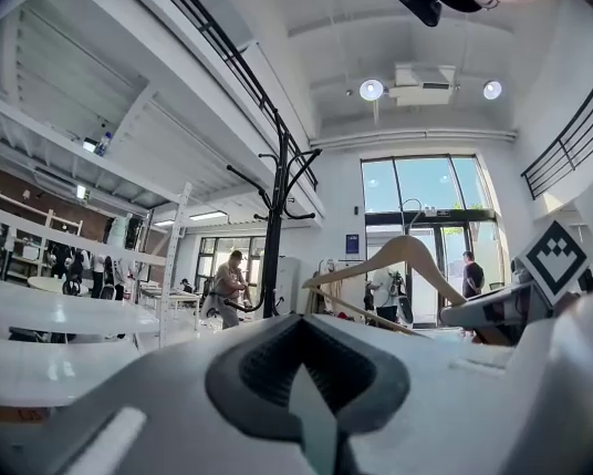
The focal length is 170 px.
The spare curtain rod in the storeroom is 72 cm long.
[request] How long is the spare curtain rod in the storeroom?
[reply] The spare curtain rod is 72 cm long.
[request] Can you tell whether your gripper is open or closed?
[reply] No, it's unclear.
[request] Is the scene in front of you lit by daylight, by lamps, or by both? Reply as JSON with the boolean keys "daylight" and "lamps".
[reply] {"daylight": true, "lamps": true}
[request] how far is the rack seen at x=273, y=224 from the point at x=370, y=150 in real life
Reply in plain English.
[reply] In the real scene, the point at x=370, y=150 and the rack seen at x=273, y=224 are separated by 15 feet, point to point.
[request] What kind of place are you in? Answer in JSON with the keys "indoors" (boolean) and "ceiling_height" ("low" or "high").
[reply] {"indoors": true, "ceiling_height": "high"}
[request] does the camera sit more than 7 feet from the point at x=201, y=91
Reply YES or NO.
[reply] NO.
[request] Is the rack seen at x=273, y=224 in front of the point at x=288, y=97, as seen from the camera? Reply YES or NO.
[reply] YES.
